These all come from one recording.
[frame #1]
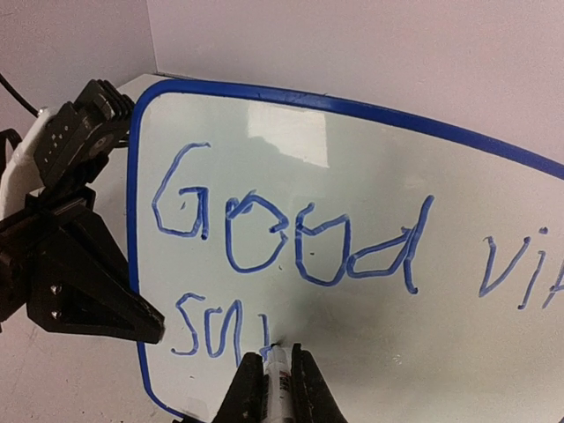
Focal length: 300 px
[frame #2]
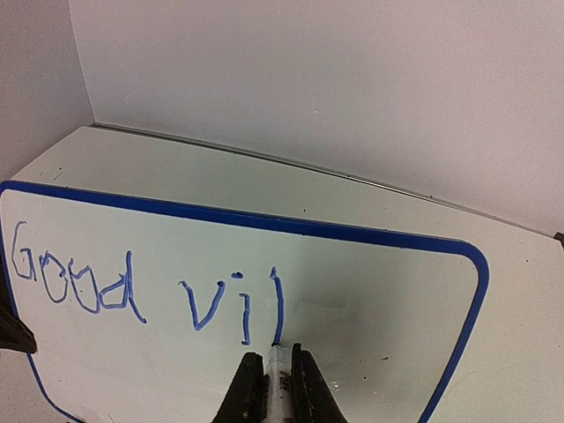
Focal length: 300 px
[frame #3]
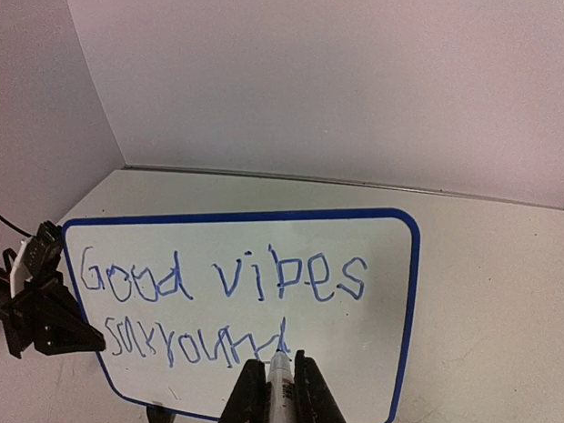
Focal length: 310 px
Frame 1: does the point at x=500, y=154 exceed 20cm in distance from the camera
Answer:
No
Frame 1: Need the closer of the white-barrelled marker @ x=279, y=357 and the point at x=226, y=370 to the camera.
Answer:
It's the white-barrelled marker @ x=279, y=357.
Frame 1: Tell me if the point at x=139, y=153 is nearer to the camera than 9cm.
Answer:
No
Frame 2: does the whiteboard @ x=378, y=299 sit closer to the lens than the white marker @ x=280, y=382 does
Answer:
No
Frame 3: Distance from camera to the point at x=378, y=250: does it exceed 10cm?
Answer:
Yes
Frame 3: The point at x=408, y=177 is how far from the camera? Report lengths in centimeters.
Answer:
56cm or so.
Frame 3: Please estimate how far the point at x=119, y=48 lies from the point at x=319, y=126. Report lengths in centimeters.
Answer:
Around 50cm, point to point.
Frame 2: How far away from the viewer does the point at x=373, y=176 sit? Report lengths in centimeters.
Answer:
Approximately 52cm.
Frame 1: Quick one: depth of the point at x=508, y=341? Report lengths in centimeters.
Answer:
Approximately 10cm.
